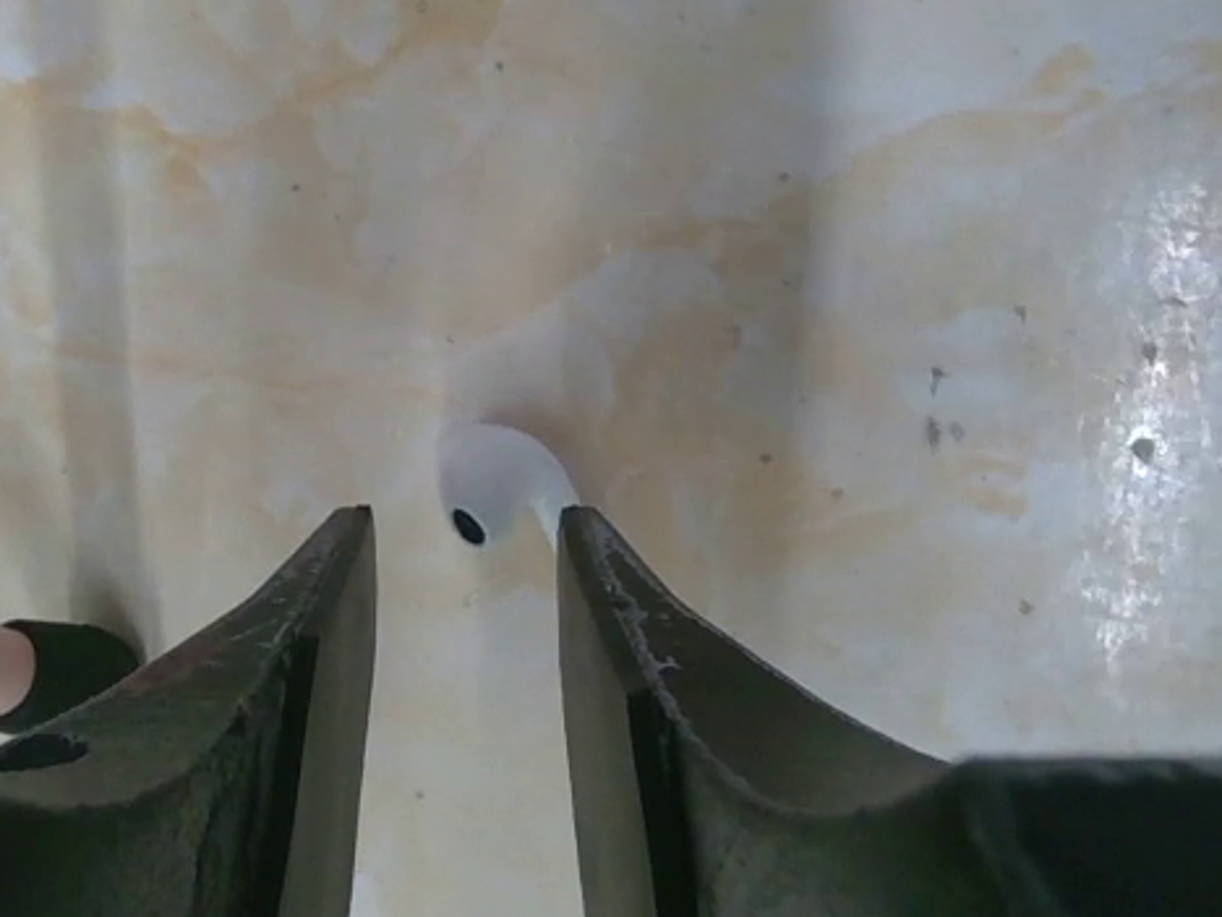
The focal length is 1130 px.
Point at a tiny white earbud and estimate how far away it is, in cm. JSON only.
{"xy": [500, 474], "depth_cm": 16.7}
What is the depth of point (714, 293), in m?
0.154
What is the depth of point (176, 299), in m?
0.180
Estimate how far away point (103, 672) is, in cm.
18.8
